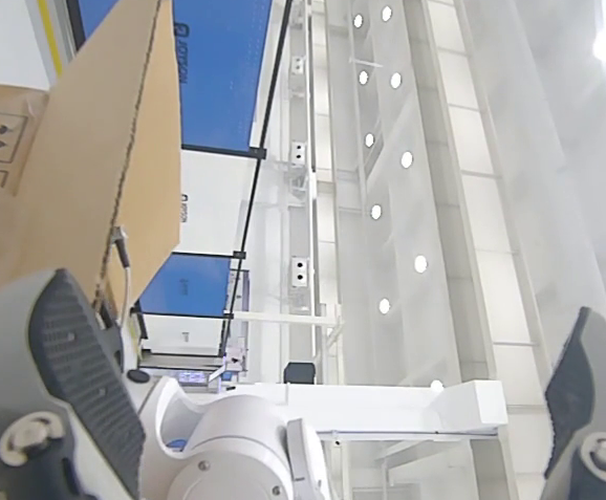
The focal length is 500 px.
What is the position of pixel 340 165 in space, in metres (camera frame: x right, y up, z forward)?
(0.625, 1.383, 8.302)

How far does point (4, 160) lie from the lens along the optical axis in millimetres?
278

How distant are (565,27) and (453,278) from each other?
3179mm

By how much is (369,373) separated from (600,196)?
4138 mm

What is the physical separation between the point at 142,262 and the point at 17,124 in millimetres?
253

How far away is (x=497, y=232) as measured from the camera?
6116mm

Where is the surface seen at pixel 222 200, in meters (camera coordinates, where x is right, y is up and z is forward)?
(-0.594, 0.368, 3.831)

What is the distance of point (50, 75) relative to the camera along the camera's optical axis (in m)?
2.623

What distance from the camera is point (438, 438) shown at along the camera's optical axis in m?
5.734

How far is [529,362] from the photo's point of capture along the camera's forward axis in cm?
559.4

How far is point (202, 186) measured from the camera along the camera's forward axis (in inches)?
145.11

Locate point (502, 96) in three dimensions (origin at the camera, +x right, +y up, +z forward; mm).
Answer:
(2591, 1987, 6499)

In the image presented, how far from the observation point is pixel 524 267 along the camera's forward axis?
19.685ft

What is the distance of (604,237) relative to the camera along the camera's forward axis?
4.990 meters

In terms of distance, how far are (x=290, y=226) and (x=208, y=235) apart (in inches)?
143.98

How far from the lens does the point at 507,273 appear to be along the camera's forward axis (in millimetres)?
5925
